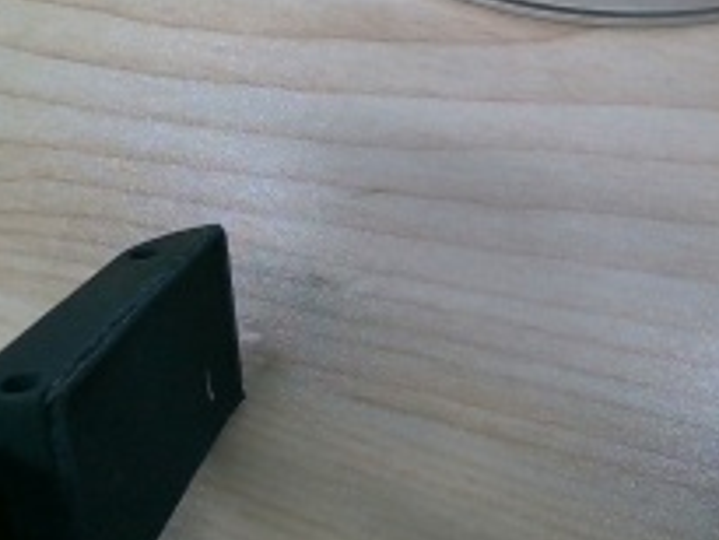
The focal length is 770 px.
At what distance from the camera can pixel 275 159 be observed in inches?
4.68

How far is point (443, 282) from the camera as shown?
0.350ft

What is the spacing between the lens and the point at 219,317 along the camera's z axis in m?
0.09

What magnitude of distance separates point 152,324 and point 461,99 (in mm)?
65

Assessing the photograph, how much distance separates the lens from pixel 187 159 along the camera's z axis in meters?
0.12

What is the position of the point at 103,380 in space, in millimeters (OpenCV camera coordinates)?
(-20, 9, 67)

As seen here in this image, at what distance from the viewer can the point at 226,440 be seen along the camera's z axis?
4.03 inches

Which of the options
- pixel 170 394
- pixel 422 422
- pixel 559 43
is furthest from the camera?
pixel 559 43

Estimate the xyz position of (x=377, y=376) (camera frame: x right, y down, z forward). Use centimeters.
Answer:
(0.3, 1.4, 10.3)

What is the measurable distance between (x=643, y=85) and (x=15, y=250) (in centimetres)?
9.7

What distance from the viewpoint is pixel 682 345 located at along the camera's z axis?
98 mm

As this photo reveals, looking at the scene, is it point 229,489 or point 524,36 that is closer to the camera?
point 229,489

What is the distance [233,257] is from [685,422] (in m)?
0.07

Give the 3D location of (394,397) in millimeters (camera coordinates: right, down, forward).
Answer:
(5, 16, 101)

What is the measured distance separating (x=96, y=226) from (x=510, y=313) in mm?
62

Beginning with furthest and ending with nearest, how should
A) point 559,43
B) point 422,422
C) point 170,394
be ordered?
point 559,43 → point 422,422 → point 170,394

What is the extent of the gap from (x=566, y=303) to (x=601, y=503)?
0.086 ft

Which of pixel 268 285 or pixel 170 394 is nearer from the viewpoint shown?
pixel 170 394

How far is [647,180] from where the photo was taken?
4.26 inches

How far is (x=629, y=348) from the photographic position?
0.10m

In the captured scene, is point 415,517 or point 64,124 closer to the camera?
point 415,517

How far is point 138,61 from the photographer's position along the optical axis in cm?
13.1

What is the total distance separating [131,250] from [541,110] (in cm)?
6.5
